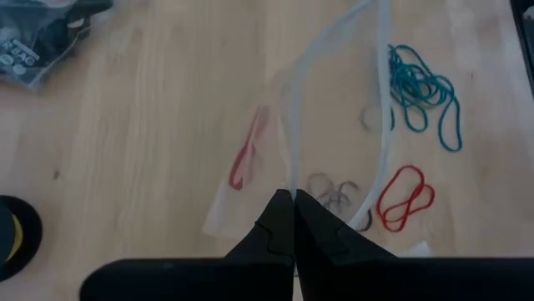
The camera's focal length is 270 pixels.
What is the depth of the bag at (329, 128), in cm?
29.7
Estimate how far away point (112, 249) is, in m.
0.225
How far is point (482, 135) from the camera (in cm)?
33.4
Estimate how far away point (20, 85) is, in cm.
24.1
